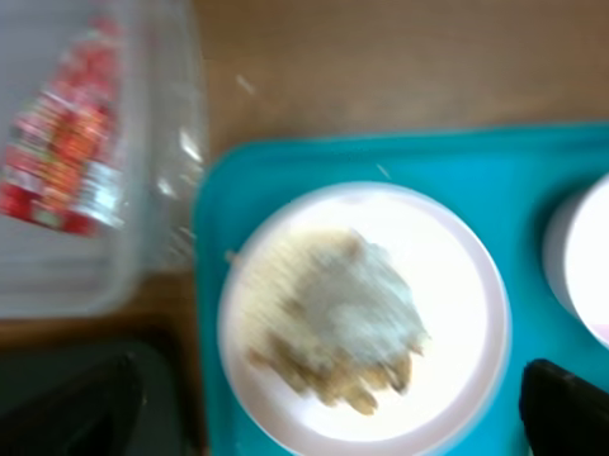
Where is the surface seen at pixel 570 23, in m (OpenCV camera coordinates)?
(0.184, -0.142, 0.272)

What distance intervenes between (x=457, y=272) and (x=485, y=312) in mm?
32

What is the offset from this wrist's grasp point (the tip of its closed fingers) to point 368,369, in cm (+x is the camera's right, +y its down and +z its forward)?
(3.7, 5.9, 17.4)

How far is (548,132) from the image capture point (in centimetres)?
26.3

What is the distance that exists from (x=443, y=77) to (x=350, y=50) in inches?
2.60

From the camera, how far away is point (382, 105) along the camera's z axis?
0.911 feet

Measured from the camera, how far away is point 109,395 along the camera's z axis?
0.277ft

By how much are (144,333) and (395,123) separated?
22.4 cm

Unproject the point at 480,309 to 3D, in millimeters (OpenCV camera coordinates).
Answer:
(119, 55, 271)

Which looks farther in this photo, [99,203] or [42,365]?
[42,365]

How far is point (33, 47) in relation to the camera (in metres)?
0.28

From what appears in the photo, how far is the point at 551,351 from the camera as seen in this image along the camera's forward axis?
280 mm

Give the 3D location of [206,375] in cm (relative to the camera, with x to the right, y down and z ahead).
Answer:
(-6.4, 9.7, 27.4)

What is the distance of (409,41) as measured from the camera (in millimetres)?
275

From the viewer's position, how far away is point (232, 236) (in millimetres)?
280

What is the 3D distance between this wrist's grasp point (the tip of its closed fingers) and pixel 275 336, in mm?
181

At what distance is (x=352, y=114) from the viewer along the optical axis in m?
0.28

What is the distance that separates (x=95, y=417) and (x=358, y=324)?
0.675 feet

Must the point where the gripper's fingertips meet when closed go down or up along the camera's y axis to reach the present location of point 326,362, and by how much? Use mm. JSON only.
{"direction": "down", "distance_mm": 53}

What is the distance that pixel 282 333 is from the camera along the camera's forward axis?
0.27m

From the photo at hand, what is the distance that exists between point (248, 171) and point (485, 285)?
0.573ft

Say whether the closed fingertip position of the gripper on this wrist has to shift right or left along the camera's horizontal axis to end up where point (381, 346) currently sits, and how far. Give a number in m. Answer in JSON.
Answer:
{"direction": "right", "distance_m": 0.046}

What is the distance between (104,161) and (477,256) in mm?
245
